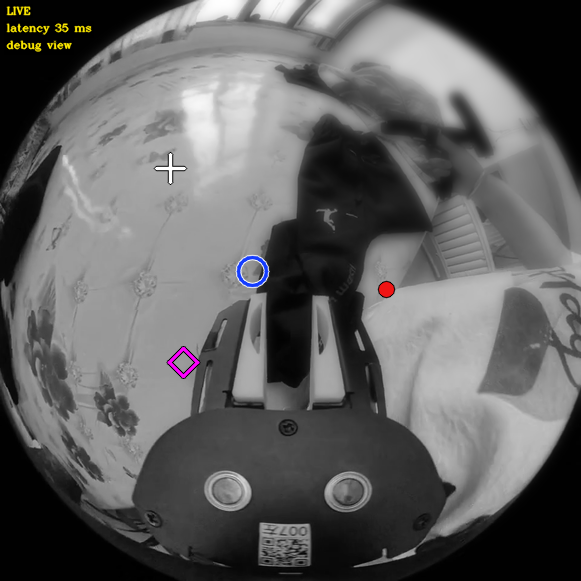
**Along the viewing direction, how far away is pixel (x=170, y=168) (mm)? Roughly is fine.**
169 mm

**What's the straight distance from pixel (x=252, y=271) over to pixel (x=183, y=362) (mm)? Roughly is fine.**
127 mm

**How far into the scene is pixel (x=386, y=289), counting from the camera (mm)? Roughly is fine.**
256 mm

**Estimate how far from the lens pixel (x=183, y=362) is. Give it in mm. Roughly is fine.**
151 mm

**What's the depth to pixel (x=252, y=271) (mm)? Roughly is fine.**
192 mm

